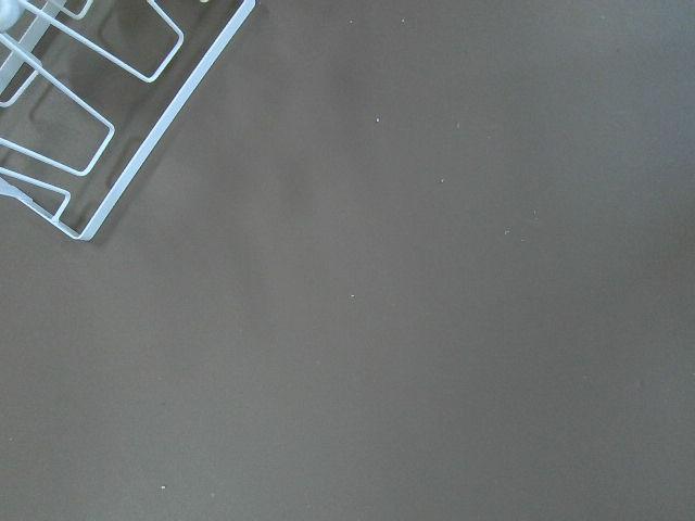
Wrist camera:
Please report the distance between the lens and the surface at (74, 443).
0.377 meters
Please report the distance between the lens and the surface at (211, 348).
0.374 meters
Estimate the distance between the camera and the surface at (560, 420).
0.361 meters
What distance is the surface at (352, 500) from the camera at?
0.366 meters
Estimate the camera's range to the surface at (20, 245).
0.384 meters
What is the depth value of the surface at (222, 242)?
0.376 meters
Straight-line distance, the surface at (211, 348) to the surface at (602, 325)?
0.284 meters
